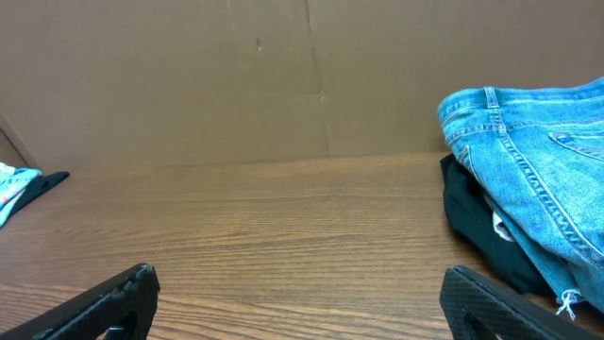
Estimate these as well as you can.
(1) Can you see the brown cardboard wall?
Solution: Yes
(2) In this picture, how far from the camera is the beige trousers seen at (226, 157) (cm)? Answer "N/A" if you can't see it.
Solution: N/A
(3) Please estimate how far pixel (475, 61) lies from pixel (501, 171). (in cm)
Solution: 26.8 cm
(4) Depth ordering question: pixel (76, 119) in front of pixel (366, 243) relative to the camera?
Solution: No
